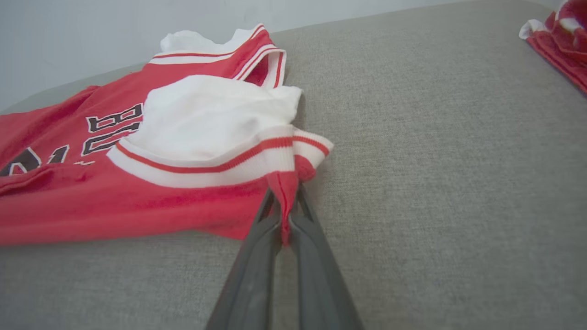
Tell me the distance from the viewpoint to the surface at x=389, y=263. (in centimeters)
9.9 cm.
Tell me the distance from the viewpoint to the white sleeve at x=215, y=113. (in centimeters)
16.3 cm.
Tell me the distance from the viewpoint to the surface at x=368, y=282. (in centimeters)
9.5 cm.
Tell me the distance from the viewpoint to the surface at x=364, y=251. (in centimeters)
10.4 cm.
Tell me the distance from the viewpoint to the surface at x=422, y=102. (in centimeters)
16.4 cm.
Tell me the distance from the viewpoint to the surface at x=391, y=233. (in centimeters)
10.7 cm.
